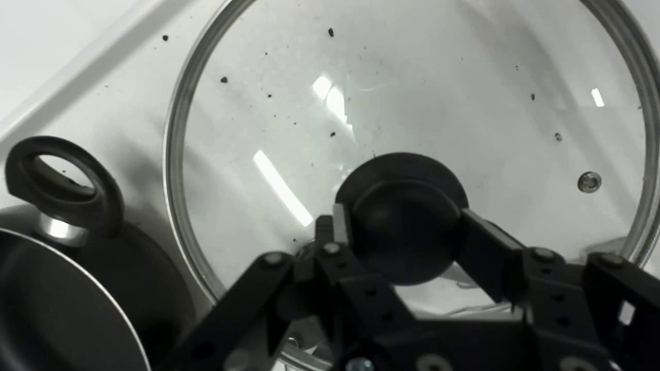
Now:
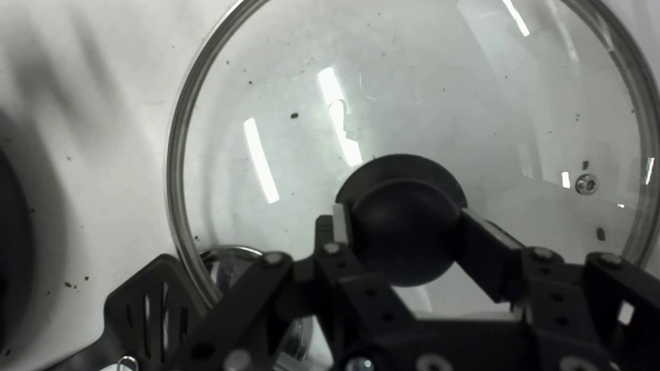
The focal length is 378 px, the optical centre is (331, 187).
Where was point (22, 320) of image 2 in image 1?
hidden
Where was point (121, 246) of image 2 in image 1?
[243, 266]
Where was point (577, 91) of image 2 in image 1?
[512, 50]
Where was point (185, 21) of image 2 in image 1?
[235, 98]
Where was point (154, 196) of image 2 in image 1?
[255, 223]
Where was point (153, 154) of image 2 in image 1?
[244, 195]
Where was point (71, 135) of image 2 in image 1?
hidden
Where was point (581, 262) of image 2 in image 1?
on the gripper
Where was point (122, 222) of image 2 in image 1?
[238, 249]
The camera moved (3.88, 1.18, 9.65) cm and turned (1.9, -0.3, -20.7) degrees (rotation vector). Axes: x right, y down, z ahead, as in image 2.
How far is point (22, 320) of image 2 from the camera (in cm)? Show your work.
Same point in image 1: hidden, so can't triangulate
Depth ~ 27.8 cm
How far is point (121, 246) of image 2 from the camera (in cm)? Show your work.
Same point in image 1: (243, 266)
Lens distortion: small
With the camera's turn undone = (243, 266) rotated by (-1.9, 0.3, 20.7) degrees = (220, 243)
Shift in x = 220 - 121 = 99 px
Pixels from centre = 220 - 331 = -111 px
Depth = (focal length * move right - pixels from centre * move ahead) / shift = (378 * 3.88 - (-111) * 9.65) / 99 = (1466.64 - (-1071.15)) / 99 = 2537.79 / 99 = 25.6 cm
